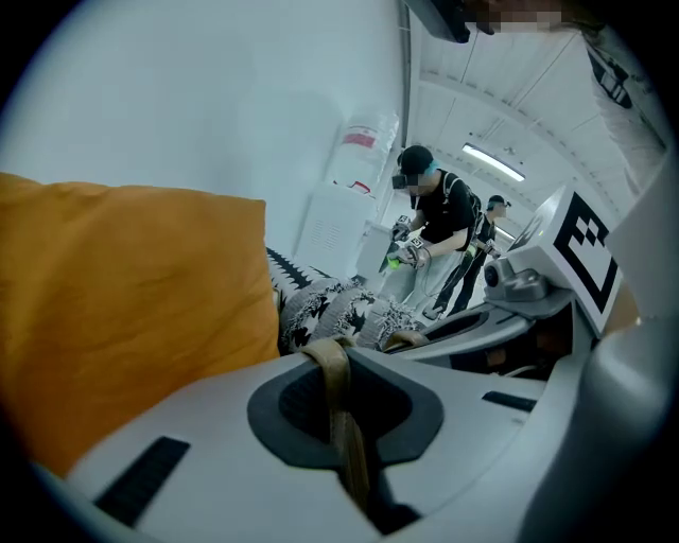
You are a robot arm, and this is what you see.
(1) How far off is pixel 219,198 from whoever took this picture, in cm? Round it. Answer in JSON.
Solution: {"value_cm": 20}
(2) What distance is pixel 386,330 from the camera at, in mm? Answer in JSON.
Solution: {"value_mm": 263}
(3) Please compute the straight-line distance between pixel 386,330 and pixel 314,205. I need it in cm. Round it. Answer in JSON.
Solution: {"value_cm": 70}
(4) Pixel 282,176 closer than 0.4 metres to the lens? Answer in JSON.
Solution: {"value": false}
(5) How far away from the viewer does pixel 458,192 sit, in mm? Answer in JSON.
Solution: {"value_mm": 732}
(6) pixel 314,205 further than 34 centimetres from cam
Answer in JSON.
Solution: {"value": true}
